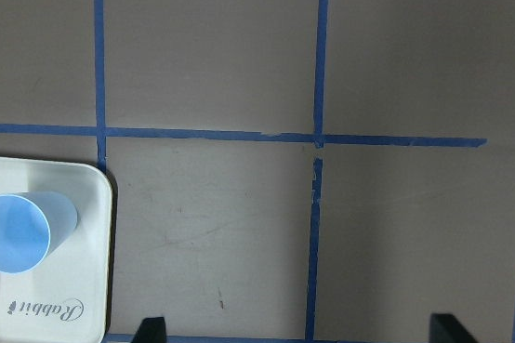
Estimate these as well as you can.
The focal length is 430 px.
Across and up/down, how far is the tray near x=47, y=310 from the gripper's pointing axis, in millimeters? 263 millimetres left, 142 millimetres down
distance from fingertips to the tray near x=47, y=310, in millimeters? 439 millimetres
